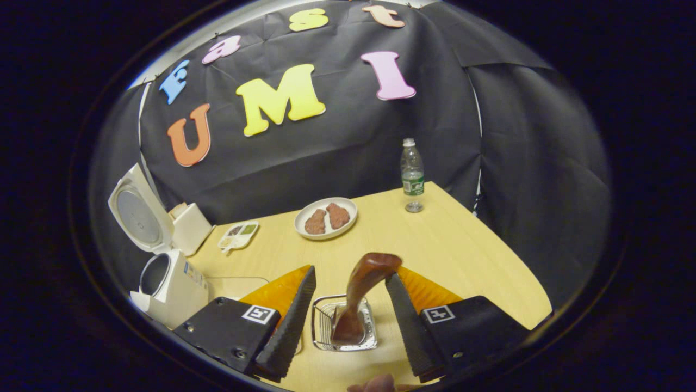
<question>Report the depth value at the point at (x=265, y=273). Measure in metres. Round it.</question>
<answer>Roughly 0.37 m from the viewpoint.</answer>
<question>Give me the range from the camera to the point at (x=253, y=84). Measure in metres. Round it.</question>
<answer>It's roughly 0.50 m from the lens.</answer>
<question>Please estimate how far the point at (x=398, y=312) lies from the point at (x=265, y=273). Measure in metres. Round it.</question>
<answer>Just about 0.39 m.</answer>
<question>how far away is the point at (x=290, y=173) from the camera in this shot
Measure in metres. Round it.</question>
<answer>Around 0.67 m.</answer>
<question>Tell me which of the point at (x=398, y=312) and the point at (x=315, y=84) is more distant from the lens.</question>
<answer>I'd go with the point at (x=315, y=84).</answer>
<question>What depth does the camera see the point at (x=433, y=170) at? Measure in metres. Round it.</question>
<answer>The point at (x=433, y=170) sits about 0.72 m away.</answer>
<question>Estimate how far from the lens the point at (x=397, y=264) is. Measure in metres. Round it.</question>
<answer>Somewhere near 0.12 m.</answer>
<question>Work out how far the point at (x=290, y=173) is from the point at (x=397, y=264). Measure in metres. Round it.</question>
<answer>Around 0.63 m, point to point.</answer>
